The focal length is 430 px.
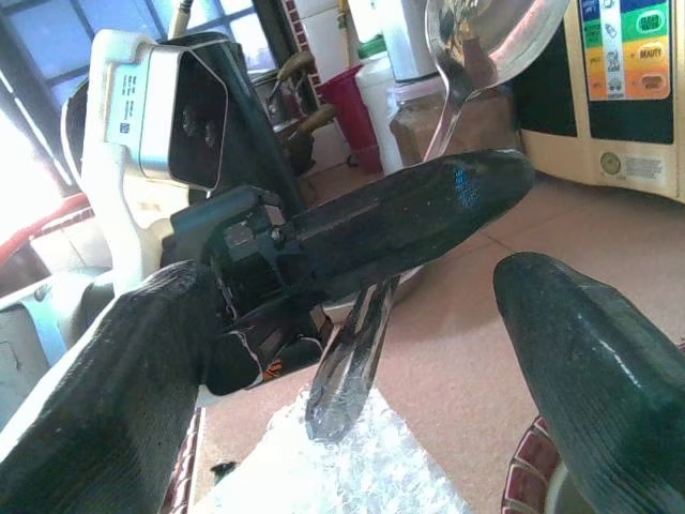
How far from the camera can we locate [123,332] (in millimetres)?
65

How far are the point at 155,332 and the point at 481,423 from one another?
215mm

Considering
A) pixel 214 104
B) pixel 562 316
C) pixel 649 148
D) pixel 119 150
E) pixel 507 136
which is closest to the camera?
pixel 562 316

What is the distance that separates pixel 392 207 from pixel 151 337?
78mm

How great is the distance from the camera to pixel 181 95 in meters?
0.134

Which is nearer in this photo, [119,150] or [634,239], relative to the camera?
[119,150]

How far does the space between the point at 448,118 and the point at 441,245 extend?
0.148 feet

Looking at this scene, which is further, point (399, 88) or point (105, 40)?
point (399, 88)

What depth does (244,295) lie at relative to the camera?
0.417 ft

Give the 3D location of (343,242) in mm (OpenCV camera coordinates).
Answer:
(1, -2, 125)

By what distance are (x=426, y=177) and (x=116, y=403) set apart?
0.323 feet

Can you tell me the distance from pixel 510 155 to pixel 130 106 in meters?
0.118

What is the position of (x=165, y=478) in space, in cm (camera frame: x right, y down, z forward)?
(-2.9, 3.9, 7.1)

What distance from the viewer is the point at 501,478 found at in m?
0.202

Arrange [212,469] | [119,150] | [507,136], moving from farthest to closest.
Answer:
[507,136] > [212,469] > [119,150]

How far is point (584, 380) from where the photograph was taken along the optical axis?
65mm

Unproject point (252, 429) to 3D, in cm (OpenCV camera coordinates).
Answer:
(-6.0, 12.4, 28.7)

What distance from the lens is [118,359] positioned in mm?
60

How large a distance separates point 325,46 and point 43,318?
759 mm

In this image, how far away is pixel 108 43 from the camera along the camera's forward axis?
5.13 inches

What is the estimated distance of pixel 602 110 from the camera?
13.30 inches

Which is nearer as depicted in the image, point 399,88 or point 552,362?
point 552,362

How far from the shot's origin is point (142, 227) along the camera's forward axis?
0.129 metres
